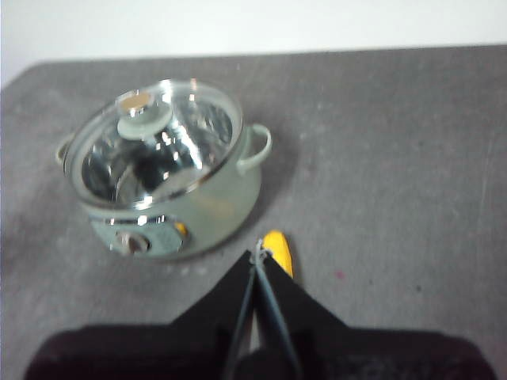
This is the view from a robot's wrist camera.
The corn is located 31.6 cm from the end effector's fingertips.
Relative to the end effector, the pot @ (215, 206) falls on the left.
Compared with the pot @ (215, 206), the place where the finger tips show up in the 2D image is lower.
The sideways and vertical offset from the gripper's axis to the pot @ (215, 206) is 5.4 cm to the left and 10.1 cm down.
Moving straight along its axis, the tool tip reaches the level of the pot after 28.3 cm.
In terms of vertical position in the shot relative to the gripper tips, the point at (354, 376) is further down.
